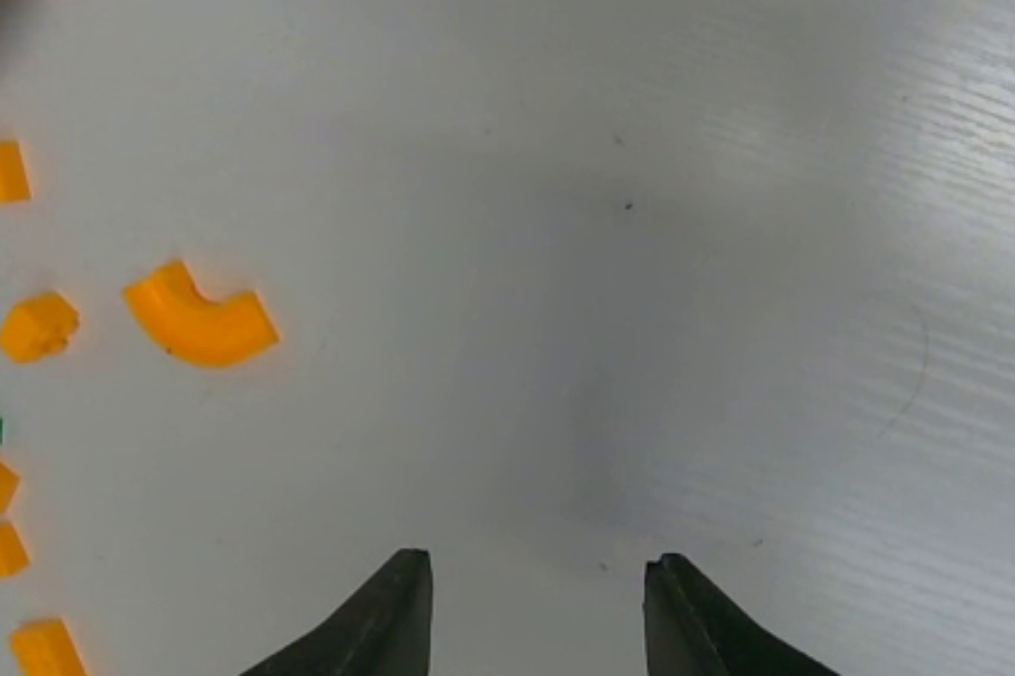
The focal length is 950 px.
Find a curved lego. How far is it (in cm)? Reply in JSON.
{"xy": [203, 330], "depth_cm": 25.3}
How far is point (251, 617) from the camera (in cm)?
29.1
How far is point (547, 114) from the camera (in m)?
0.22
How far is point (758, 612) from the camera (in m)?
0.24
